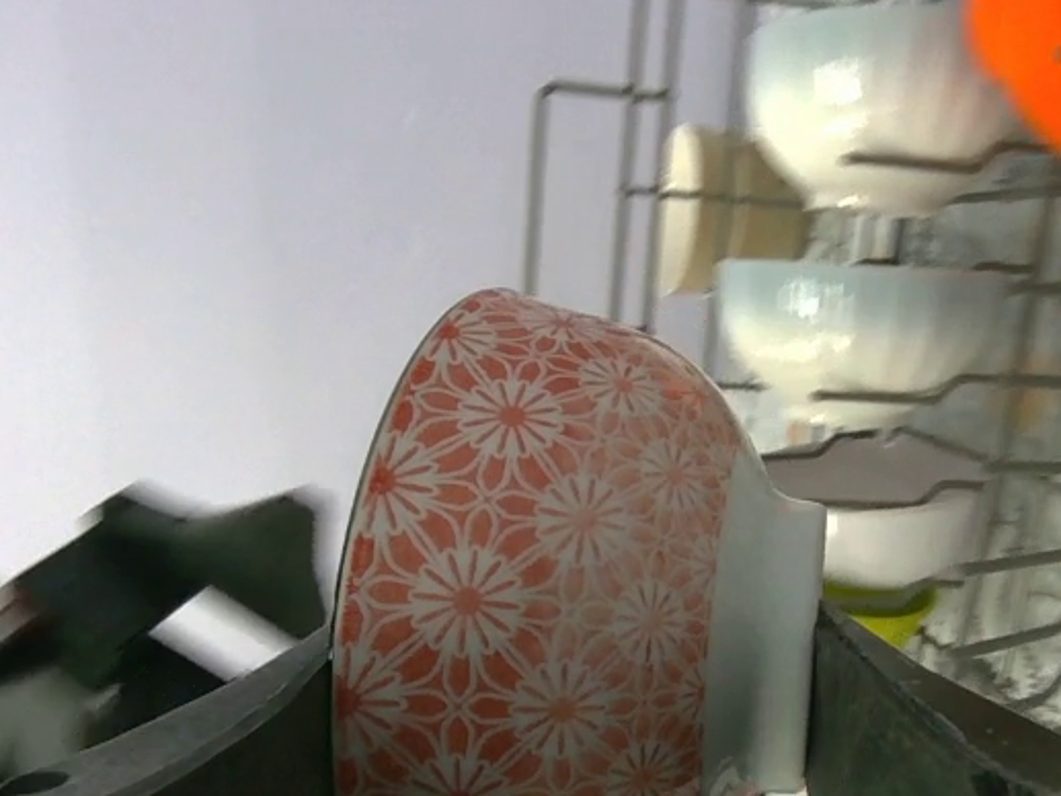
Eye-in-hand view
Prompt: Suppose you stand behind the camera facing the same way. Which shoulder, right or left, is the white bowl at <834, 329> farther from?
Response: Left

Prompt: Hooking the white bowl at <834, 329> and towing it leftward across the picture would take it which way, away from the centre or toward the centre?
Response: Toward the centre

